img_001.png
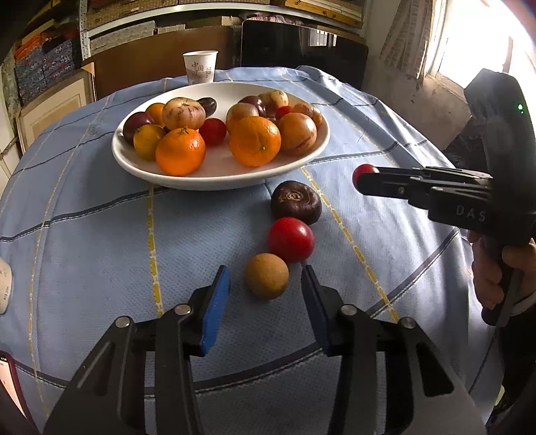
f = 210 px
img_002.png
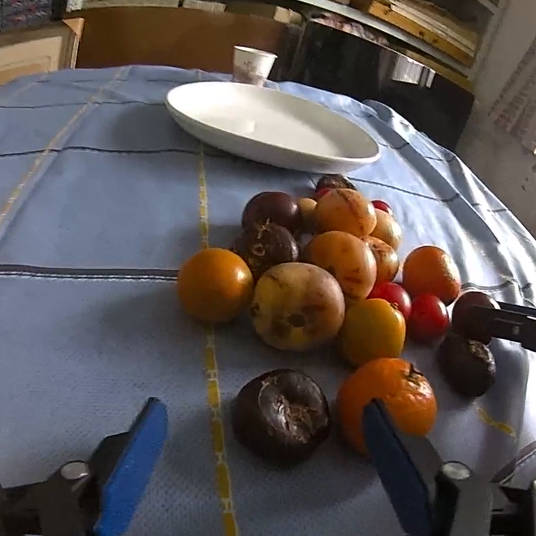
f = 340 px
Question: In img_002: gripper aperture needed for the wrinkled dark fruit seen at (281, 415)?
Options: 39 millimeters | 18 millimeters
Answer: 39 millimeters

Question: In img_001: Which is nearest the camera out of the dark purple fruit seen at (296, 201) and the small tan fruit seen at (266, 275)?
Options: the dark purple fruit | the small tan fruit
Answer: the small tan fruit

